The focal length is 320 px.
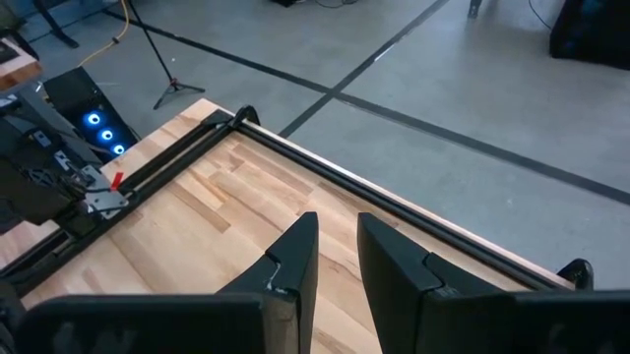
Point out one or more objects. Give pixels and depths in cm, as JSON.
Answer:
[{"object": "black frame rail", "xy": [394, 212], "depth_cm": 56.4}]

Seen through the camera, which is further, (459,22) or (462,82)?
(459,22)

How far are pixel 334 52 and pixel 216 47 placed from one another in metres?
1.170

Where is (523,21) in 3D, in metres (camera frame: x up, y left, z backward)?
(1.255, -1.717, -2.592)

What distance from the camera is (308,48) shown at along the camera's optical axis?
2.772m

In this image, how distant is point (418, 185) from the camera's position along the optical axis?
1.686 m

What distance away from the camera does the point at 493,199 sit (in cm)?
157.3

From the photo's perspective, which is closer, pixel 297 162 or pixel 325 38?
pixel 297 162

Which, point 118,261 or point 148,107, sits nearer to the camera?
point 118,261

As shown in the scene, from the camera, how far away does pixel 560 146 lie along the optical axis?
172.7 centimetres

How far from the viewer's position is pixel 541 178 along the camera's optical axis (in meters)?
1.610

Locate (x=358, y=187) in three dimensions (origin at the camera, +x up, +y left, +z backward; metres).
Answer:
(-0.024, -0.085, -0.605)

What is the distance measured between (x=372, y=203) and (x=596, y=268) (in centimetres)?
131.2

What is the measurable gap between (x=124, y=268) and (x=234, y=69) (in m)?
2.429

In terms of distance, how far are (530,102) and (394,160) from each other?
0.975m

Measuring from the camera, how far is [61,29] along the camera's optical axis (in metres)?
3.667

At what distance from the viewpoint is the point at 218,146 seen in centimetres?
75.7

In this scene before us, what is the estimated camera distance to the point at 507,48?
237.5 centimetres
